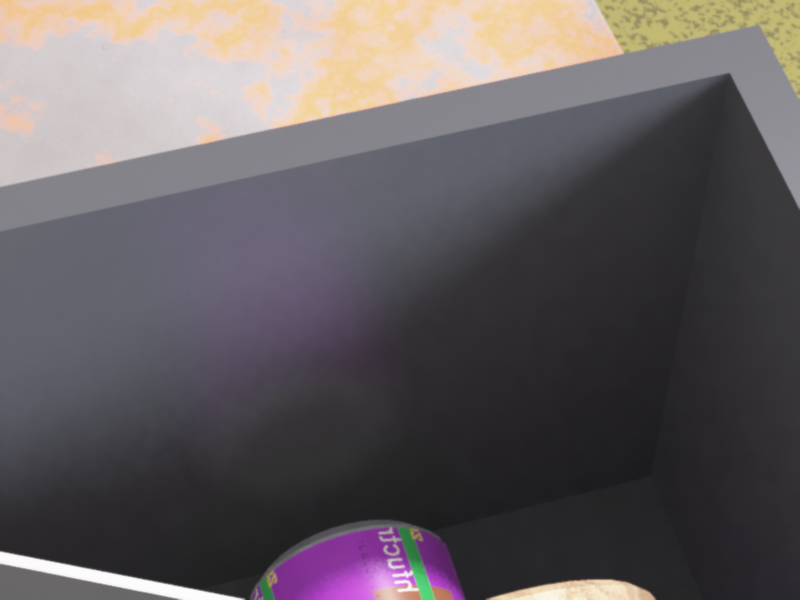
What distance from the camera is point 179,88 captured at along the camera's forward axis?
27.69 inches

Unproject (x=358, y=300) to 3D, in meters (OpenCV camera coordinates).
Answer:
(-0.010, 0.000, 0.508)

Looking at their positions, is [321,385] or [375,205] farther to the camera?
[321,385]

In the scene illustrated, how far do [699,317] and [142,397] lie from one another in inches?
5.41

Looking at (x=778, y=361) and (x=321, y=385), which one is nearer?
(x=778, y=361)

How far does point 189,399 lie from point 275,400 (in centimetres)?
2.3

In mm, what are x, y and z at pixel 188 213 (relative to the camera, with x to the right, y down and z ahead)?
(-45, -18, 466)

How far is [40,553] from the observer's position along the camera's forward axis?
555 millimetres

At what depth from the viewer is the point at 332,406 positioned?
541 millimetres

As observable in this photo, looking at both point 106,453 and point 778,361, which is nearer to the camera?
point 778,361

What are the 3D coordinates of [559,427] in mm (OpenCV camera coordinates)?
(42, 34, 580)

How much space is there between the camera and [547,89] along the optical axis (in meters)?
0.48

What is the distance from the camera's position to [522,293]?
1.724 ft

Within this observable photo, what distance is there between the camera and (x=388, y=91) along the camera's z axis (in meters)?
0.70

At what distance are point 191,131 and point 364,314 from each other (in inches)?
7.73

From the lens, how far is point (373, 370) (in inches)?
20.99

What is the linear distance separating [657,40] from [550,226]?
51.78 inches

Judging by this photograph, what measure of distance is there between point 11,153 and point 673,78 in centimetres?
27.4

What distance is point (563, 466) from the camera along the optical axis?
59.7 centimetres

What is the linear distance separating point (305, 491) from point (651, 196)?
125mm

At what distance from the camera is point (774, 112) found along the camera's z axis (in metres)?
0.47
